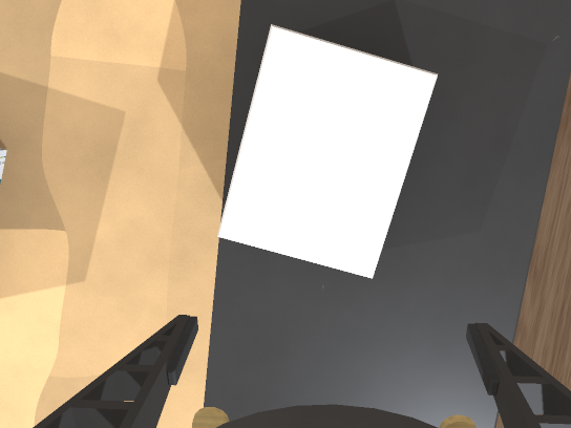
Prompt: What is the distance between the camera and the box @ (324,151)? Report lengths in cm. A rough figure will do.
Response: 23

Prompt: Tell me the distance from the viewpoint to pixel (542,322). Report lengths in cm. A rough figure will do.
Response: 67

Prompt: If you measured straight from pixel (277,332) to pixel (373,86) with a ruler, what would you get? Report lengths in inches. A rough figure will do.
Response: 6

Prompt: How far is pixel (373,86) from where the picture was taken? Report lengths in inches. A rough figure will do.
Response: 9

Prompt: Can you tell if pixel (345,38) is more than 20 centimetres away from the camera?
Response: yes

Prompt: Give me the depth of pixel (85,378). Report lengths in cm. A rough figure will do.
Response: 30

